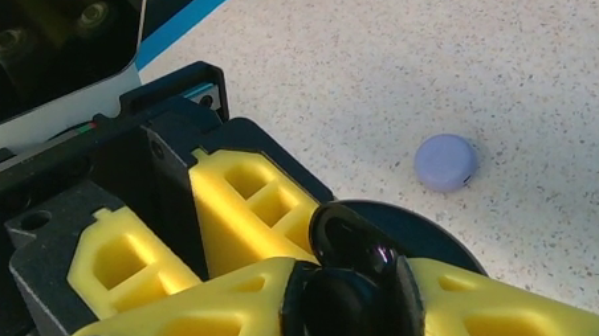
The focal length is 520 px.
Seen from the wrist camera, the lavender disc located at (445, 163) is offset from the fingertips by 7.9 cm to the right.
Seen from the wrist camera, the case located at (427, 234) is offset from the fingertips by 1.6 cm to the right.
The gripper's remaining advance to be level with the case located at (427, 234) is 1.3 cm.
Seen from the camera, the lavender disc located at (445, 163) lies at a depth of 41.0 cm.
